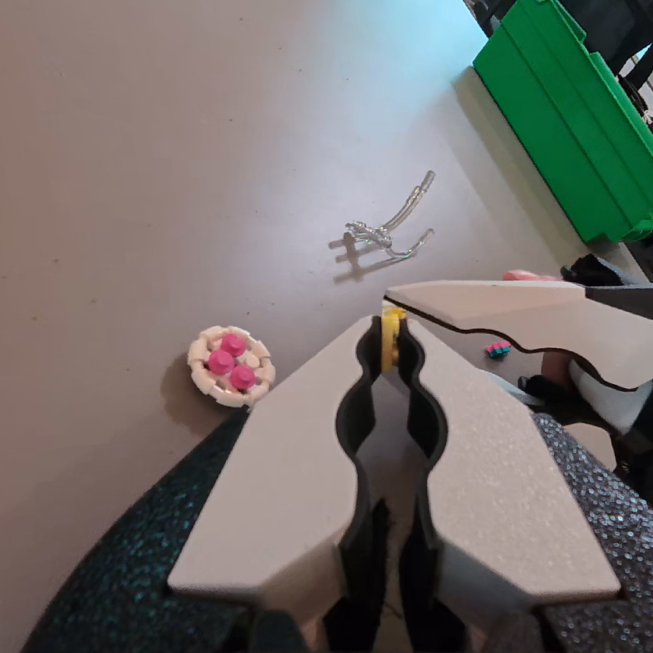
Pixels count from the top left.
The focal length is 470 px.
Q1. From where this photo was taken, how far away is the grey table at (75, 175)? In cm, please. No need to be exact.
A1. about 17 centimeters

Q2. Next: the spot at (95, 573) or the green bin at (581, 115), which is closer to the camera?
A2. the spot at (95, 573)

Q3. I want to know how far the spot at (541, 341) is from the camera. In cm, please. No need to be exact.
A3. about 15 centimeters

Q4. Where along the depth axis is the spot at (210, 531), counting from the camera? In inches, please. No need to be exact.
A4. about 3 inches

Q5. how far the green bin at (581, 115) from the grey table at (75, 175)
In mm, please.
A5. about 520 millimeters

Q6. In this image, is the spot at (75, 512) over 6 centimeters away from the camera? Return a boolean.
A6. true

